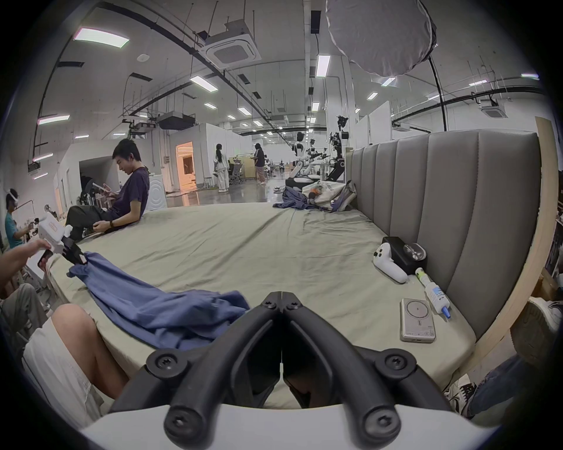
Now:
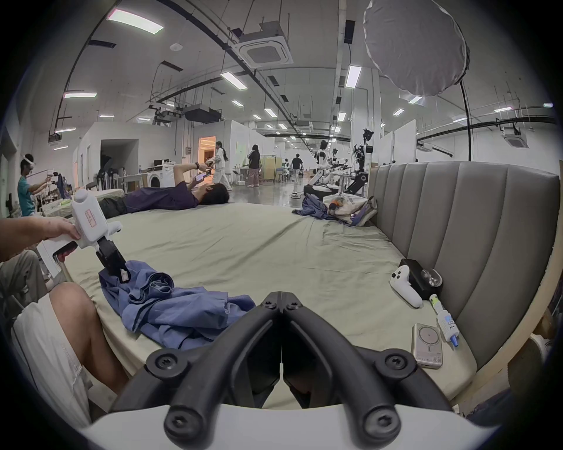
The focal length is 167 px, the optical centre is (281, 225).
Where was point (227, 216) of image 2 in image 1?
[209, 219]
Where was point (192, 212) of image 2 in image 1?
[175, 220]
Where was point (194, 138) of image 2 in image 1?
[170, 146]
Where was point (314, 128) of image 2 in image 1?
[289, 121]
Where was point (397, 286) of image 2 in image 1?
[380, 264]
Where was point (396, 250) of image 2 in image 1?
[378, 229]
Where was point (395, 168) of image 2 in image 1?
[368, 149]
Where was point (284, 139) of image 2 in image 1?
[261, 136]
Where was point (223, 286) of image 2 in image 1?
[209, 286]
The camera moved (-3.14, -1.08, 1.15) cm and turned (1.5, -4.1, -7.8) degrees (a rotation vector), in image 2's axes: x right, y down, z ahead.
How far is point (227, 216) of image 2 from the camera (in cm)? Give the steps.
Same point in image 1: (209, 219)
Lens distortion: small
Without the rotation = (209, 219) rotated by (-1.5, 4.1, 7.8) degrees = (224, 215)
Disparity in x = 224 - 227 = -3 px, too small to triangulate
Estimated depth ≈ 87.5 cm
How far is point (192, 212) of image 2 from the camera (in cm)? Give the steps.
Same point in image 1: (175, 220)
Lens distortion: too large to triangulate
Estimated depth ≈ 93.3 cm
